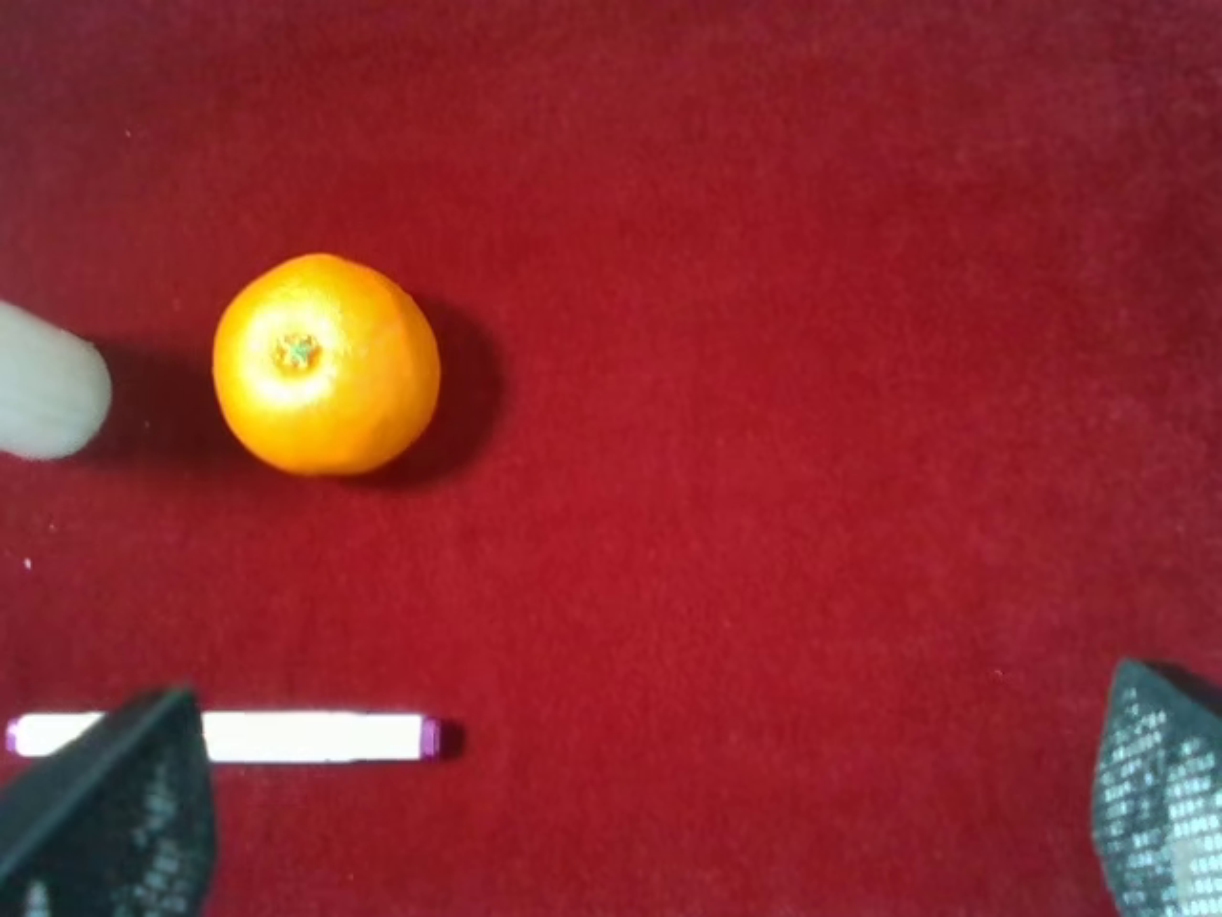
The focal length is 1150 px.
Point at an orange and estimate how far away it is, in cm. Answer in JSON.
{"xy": [325, 352], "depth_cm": 37.8}
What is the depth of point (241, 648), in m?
0.420
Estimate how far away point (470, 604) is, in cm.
41.5
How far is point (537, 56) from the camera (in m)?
0.454
